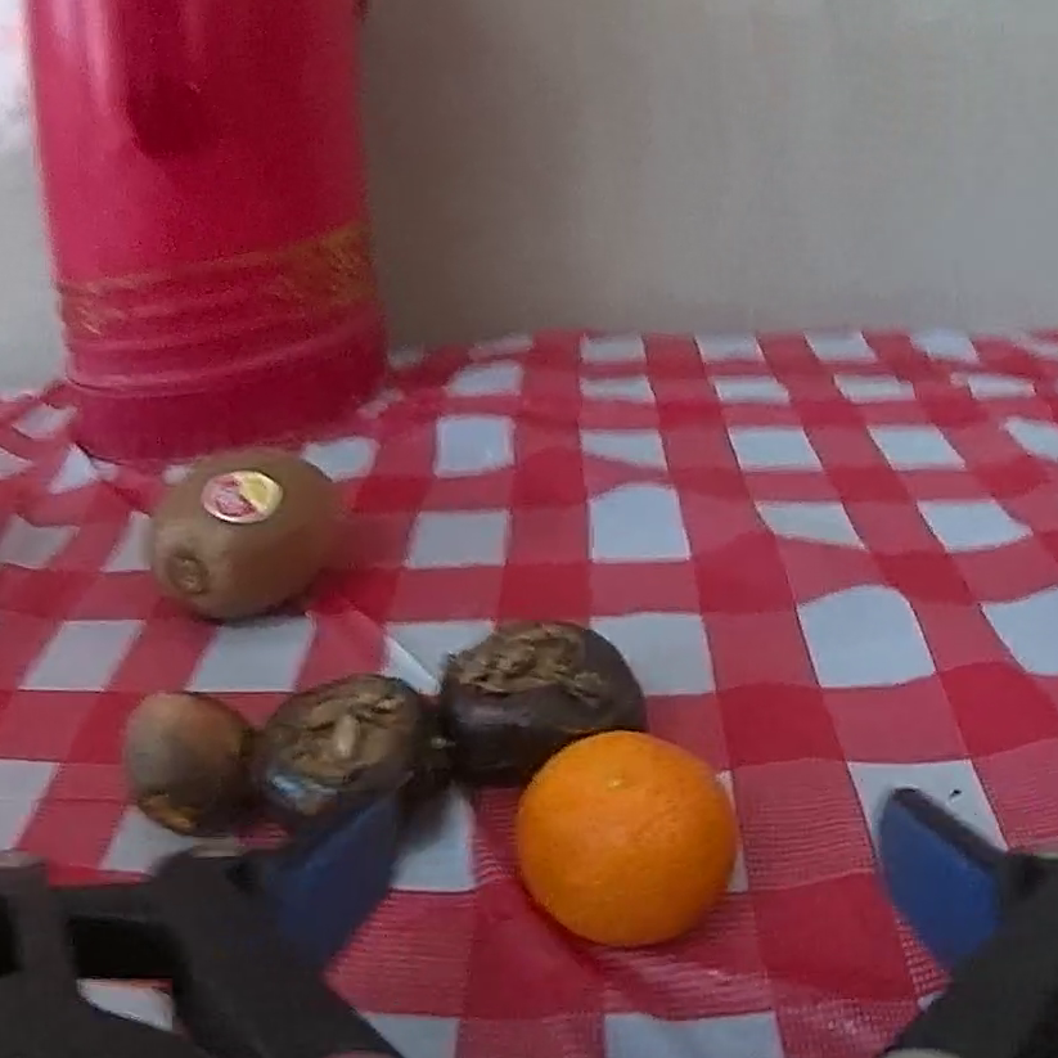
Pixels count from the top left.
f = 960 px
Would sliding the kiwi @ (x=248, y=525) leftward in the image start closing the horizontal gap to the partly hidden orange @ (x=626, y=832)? no
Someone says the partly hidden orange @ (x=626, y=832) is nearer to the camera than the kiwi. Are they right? yes
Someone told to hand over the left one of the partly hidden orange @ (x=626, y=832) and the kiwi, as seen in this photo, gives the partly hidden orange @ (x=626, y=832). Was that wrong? yes
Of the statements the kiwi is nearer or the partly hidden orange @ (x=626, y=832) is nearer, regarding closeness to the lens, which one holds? the partly hidden orange is nearer
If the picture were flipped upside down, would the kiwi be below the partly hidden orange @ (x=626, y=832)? yes
